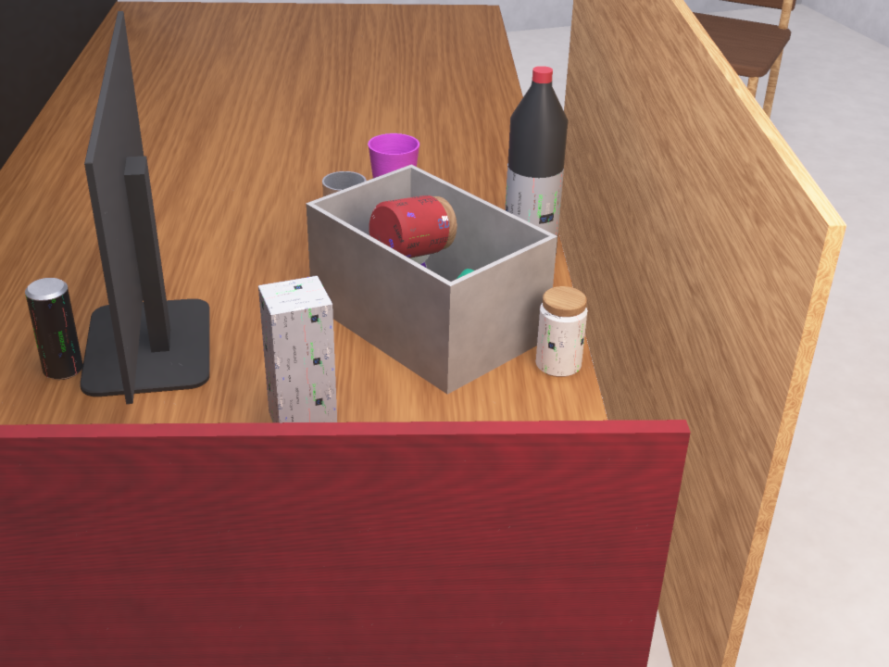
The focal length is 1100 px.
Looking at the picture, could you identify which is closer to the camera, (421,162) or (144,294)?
(144,294)

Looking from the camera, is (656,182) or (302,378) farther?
(656,182)

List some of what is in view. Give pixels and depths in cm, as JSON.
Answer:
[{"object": "jar", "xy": [414, 225], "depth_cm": 150.8}, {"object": "can", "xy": [54, 328], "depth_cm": 143.9}]

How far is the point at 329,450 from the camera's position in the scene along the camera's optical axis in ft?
3.515

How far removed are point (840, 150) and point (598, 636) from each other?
2.916 m

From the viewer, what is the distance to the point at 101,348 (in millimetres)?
1534

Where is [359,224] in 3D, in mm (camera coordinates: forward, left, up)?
(1649, 127, 163)

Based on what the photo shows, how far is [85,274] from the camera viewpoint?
1719 mm

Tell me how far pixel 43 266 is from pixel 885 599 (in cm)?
159.8

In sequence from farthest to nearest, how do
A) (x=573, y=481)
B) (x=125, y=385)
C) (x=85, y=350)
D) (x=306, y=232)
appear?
(x=306, y=232), (x=85, y=350), (x=125, y=385), (x=573, y=481)

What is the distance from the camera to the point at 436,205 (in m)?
1.547

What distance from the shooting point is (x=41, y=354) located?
1466 millimetres

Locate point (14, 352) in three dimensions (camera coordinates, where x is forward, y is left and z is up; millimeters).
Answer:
(1539, 602, -27)

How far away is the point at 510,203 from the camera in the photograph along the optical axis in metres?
1.733

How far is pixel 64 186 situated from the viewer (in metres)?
1.971

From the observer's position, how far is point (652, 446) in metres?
1.084

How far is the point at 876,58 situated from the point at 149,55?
3172mm

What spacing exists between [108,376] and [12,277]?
34.7 cm
